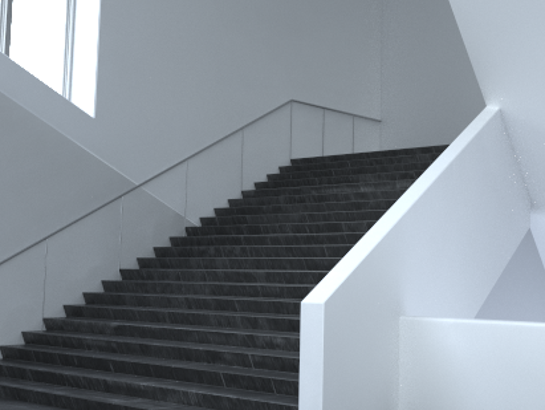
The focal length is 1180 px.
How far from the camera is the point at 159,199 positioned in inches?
737

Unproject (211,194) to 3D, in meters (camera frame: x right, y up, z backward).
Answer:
(-1.01, 0.19, -19.82)

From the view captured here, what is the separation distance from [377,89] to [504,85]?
970 centimetres

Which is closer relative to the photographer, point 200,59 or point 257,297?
point 257,297

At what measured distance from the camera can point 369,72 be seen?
24.2 m

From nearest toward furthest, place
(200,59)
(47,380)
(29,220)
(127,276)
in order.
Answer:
(47,380)
(29,220)
(127,276)
(200,59)

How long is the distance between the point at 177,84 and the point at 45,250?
3824 mm

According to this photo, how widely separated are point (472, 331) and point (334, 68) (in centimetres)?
1265

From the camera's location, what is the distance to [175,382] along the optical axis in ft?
42.2

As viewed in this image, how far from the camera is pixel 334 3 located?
2315 centimetres

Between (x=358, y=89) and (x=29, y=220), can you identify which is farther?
(x=358, y=89)

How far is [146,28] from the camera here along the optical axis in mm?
18471

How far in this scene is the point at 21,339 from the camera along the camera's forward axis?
16379mm

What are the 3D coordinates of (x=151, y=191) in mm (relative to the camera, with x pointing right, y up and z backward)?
(-1869, 220, -18577)

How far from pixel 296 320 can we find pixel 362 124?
1137 cm

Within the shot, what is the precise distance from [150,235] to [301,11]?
236 inches

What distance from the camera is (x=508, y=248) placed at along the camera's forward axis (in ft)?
51.4

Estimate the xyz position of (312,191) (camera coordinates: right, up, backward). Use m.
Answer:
(0.65, 0.22, -19.10)

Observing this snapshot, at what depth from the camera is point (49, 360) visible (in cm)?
1510

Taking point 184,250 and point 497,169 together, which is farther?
point 184,250

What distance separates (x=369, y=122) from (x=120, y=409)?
42.2ft

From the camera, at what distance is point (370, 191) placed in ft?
57.3

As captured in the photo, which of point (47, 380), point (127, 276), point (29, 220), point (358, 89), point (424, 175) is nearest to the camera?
point (424, 175)
